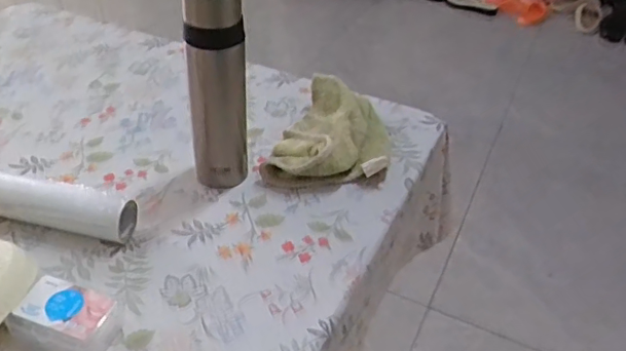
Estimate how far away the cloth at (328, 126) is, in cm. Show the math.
Edges: (261, 165), (389, 165)
Real size ≈ 16.5 cm
Apparent size = 389 − 261 = 128 px
Focal length ≈ 580 px
Distance from the camera = focal length × real size / apparent size = 580 × 16.5 / 128 = 74.8 cm
